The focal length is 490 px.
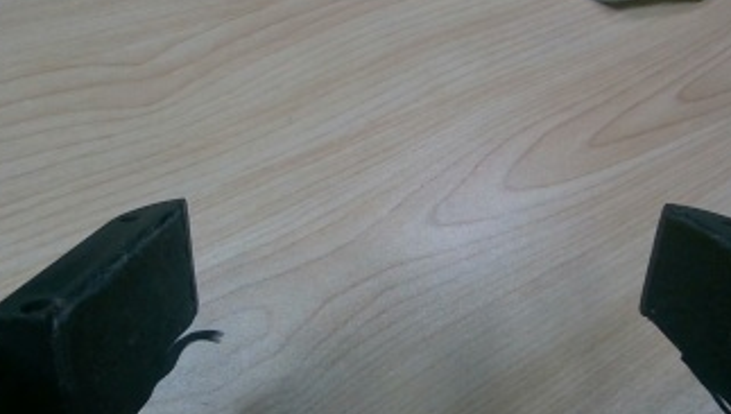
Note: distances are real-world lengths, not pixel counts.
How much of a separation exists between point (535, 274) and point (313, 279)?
6.1 centimetres

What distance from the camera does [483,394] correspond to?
114 mm

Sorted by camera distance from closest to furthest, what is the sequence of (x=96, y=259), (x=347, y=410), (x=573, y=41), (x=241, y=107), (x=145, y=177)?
1. (x=96, y=259)
2. (x=347, y=410)
3. (x=145, y=177)
4. (x=241, y=107)
5. (x=573, y=41)

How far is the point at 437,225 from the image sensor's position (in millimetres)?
144

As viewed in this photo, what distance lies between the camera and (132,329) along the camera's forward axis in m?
0.07

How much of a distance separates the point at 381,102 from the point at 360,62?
0.03m

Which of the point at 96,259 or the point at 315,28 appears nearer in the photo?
the point at 96,259

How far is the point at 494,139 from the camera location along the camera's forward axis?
0.17 metres

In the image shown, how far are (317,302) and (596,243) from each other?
0.08 m

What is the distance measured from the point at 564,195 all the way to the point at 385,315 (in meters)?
0.07

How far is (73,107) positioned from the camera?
0.17 meters

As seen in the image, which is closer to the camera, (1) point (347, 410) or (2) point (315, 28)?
(1) point (347, 410)

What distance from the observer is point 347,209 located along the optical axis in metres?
0.15

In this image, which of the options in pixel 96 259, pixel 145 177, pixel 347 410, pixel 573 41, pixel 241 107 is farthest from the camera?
pixel 573 41

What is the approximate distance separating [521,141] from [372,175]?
0.177 feet

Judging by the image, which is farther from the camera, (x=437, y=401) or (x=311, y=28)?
(x=311, y=28)

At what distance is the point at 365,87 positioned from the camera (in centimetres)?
18.3

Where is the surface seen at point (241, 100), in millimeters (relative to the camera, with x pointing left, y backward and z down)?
(44, -176, -38)

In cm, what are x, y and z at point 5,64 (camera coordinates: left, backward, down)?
(13.6, -18.5, -5.4)

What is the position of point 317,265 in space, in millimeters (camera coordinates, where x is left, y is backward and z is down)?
(13, -134, 16)

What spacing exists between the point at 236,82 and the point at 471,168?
92mm

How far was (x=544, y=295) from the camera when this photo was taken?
130 millimetres

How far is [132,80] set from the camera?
18.1 centimetres
